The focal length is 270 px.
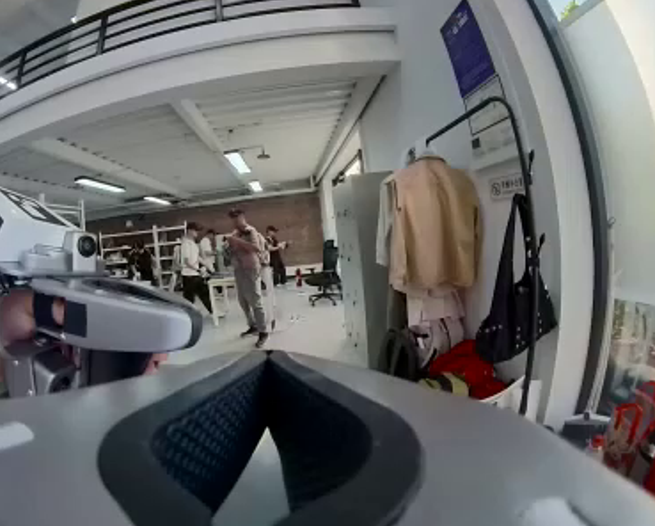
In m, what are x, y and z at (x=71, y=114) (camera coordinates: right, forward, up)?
(-2.266, 1.499, 1.281)

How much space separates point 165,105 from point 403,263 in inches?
111.69

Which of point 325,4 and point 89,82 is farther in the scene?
point 325,4

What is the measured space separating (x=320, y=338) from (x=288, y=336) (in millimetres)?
464

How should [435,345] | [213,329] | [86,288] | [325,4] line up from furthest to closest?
1. [213,329]
2. [325,4]
3. [435,345]
4. [86,288]

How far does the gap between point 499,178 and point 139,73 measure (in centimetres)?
272.1

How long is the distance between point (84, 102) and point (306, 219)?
13.914ft

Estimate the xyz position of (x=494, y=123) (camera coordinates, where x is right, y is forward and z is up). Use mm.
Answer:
(845, 1139, 643)

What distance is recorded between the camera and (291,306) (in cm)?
494.4

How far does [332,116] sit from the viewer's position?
3.44 metres

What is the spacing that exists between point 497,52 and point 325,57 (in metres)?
1.33

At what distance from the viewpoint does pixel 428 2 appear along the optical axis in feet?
4.00

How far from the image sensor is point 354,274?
2.76 meters

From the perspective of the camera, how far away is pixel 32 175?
2.63m

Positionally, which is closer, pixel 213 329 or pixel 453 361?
pixel 453 361

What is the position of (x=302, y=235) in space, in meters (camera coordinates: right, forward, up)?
(-0.494, 5.384, 0.551)

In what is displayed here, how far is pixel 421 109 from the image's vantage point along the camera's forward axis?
174.8cm

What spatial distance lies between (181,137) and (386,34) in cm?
294.2

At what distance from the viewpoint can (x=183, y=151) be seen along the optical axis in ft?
12.10

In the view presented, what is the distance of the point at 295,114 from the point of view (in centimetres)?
318.9

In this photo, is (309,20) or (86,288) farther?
(309,20)

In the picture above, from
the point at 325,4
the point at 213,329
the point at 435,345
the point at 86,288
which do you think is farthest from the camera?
the point at 213,329

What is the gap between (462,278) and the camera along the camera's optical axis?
1.50 m
